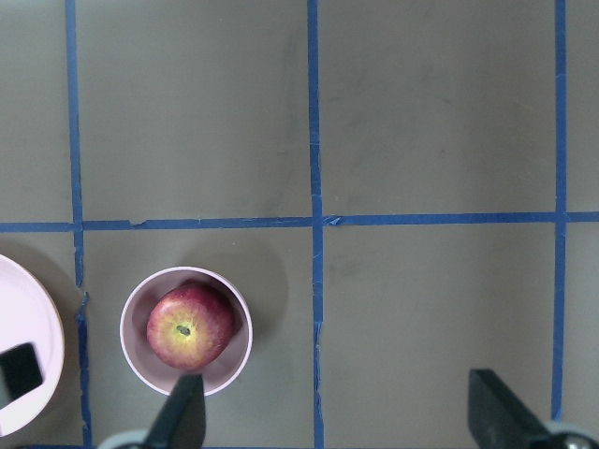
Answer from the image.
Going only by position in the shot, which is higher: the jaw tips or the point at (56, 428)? The jaw tips.
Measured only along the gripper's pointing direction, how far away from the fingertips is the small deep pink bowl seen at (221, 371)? ~0.234 metres.
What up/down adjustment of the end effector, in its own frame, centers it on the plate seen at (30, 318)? 0.066 metres down.
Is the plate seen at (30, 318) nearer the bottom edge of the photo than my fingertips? No.
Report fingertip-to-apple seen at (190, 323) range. ~0.238 metres.
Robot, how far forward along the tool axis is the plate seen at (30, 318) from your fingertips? ~0.274 metres.
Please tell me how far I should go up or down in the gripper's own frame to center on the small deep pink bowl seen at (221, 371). 0.103 metres down.
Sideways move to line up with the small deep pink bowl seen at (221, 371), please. 0.089 metres to the left.
